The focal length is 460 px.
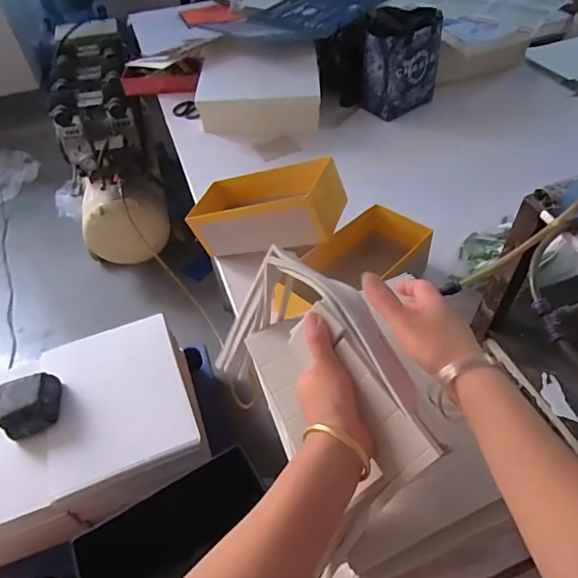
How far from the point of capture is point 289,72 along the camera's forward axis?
4.678 feet

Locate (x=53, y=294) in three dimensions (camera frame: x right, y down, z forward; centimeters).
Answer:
(-104.8, 2.5, 205.6)

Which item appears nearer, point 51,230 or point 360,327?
point 360,327

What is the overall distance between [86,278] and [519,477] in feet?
6.830

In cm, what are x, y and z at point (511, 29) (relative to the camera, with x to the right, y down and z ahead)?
(63.7, -74.3, 132.1)

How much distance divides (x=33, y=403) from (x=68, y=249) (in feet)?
3.882

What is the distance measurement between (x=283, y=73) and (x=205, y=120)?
29.9 centimetres

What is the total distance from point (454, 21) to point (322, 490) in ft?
4.738

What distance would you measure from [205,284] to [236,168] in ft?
2.175

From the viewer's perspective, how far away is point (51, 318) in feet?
6.599

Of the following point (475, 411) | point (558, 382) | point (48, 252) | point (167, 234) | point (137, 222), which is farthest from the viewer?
point (48, 252)

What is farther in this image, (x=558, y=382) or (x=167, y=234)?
(x=167, y=234)

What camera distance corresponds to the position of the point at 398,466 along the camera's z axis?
15.05 inches

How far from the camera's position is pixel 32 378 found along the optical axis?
3.801ft

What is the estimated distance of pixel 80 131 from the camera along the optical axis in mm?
1655

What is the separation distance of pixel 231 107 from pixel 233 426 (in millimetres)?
956

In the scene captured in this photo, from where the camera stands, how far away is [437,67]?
1.372 metres

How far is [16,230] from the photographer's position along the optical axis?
2.186 meters

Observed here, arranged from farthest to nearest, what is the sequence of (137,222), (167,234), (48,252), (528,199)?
(48,252) → (167,234) → (137,222) → (528,199)

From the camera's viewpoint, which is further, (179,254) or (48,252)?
(48,252)

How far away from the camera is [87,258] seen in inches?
83.95

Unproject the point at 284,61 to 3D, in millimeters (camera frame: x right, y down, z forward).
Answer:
(-15, -703, 1425)

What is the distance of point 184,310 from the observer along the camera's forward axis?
2.175m
